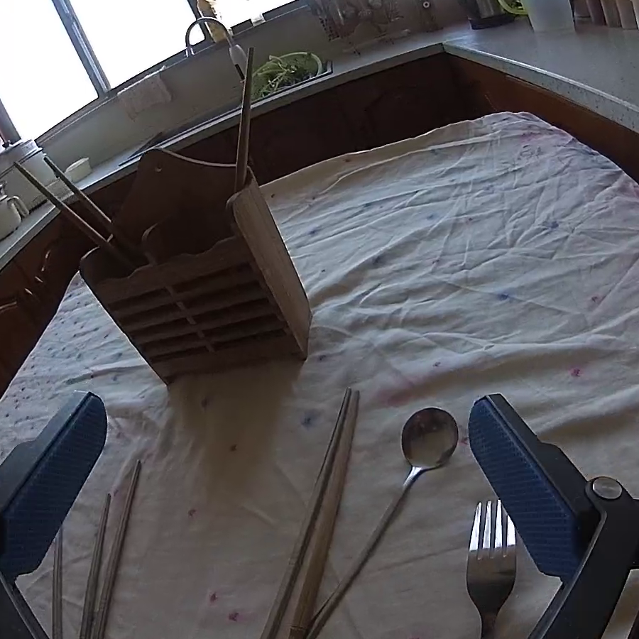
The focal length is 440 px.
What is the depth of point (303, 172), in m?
0.609
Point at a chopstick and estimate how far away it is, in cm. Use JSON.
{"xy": [281, 600], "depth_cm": 18.1}
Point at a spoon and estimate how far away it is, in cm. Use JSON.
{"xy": [431, 433], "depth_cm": 22.3}
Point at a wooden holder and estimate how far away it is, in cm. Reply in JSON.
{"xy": [218, 298], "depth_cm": 31.9}
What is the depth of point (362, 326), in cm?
34.2
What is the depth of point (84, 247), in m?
1.542
